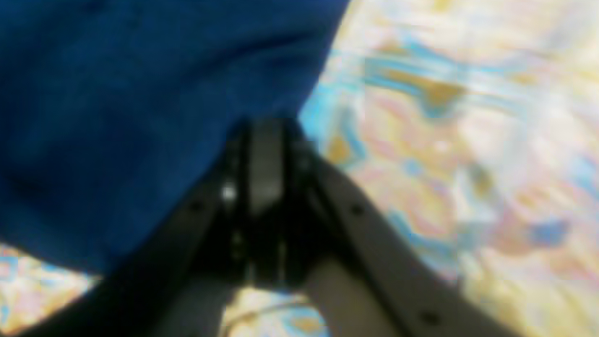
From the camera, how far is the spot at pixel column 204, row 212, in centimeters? Maybe 8.2 cm.
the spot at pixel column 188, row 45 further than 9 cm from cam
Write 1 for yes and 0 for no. 1
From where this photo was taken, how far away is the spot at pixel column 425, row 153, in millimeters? Close to 181 mm.
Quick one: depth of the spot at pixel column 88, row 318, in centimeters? I'd say 5.4 cm.
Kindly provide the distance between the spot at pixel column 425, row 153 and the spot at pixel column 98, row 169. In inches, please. Approximately 5.6 in.
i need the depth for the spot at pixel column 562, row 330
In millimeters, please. It's 208 mm away.
